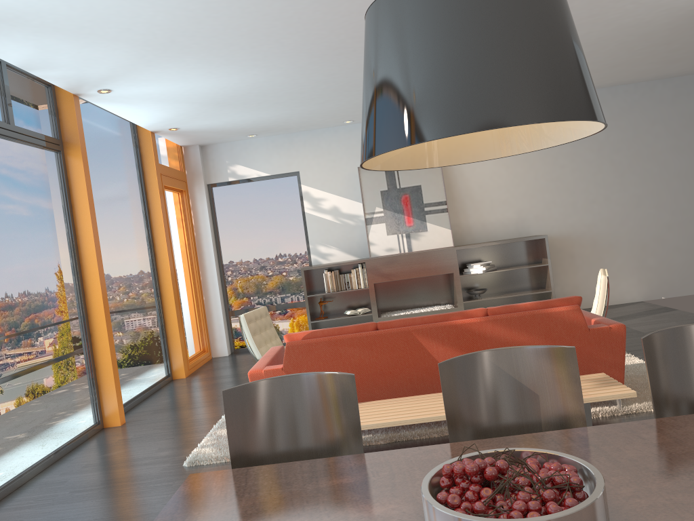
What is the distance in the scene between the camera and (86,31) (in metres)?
4.24

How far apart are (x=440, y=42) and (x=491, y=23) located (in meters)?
0.10

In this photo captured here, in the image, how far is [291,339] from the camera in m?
4.18

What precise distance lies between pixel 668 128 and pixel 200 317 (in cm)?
731

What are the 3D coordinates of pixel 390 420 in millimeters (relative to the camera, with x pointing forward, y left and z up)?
(3537, -253, -970)

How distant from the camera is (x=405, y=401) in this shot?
153 inches

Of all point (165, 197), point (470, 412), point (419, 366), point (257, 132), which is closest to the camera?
point (470, 412)

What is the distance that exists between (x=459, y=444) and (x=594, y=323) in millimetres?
2723

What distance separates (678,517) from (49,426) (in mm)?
4777

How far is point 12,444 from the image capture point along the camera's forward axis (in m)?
4.36

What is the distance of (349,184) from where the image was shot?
351 inches

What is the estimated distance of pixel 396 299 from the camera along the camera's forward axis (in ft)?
27.1

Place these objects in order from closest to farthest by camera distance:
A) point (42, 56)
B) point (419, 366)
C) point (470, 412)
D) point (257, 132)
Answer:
point (470, 412) → point (419, 366) → point (42, 56) → point (257, 132)

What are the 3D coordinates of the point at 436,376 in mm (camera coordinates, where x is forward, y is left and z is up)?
(4137, -618, -836)

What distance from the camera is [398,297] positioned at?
825 cm

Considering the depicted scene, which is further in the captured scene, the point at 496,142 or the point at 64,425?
the point at 64,425

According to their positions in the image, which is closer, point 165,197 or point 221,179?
point 165,197

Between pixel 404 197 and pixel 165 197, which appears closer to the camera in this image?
pixel 165 197

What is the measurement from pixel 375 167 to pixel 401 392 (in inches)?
113

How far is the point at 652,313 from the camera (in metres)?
7.73

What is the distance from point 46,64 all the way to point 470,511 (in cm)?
481

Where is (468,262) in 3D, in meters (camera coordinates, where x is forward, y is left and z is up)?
(8.71, -1.76, -0.11)

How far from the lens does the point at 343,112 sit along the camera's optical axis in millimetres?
7981
